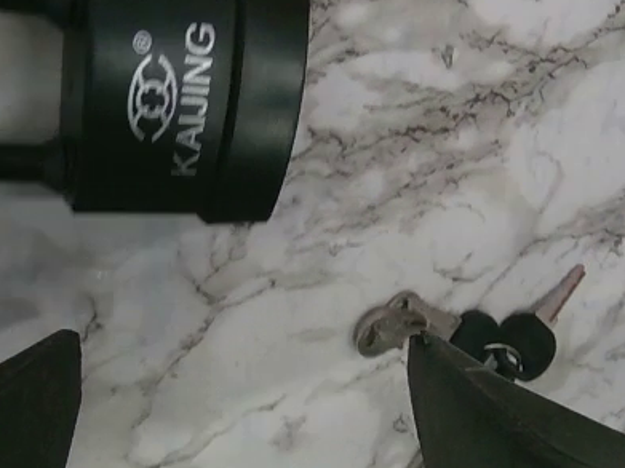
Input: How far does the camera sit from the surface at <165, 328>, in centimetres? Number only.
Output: 18.0
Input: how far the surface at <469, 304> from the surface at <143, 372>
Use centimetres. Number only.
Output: 13.8
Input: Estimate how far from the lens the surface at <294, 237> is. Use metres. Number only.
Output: 0.194
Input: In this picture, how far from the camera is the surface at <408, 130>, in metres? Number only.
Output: 0.203
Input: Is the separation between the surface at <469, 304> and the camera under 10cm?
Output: No.
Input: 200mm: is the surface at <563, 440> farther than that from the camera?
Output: No.
